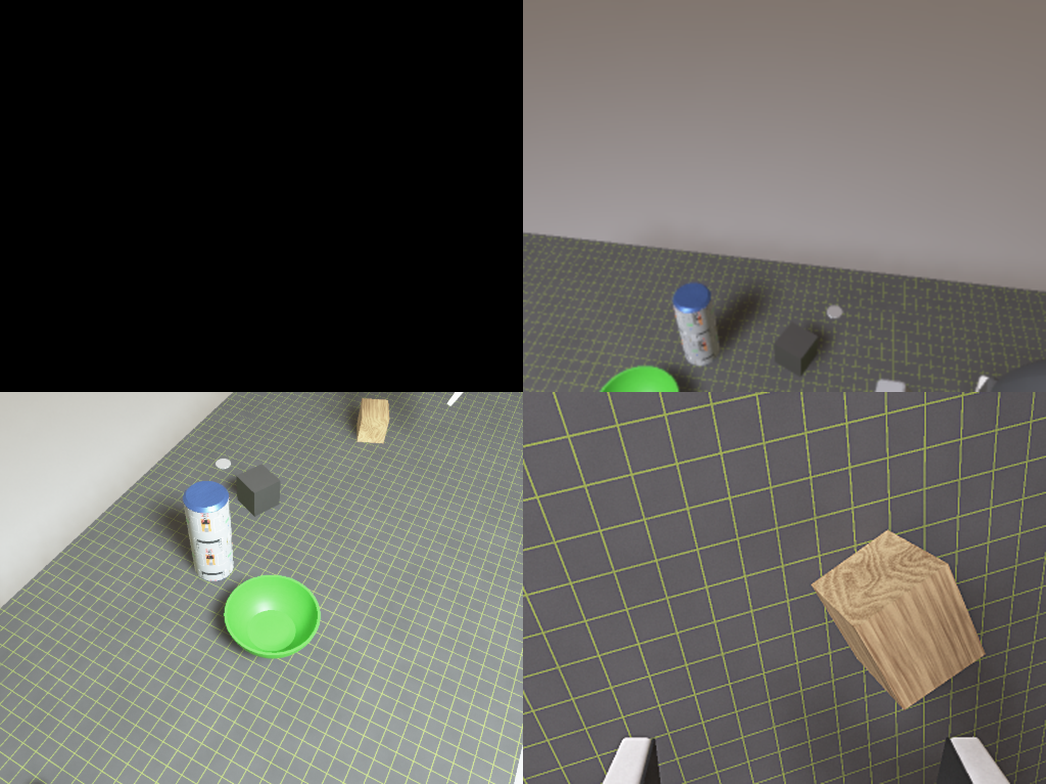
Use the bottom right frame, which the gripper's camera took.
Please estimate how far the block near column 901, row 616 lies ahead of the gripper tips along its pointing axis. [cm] Along the tool axis, the block near column 901, row 616 sits beyond the tool tip by 10.0 centimetres.
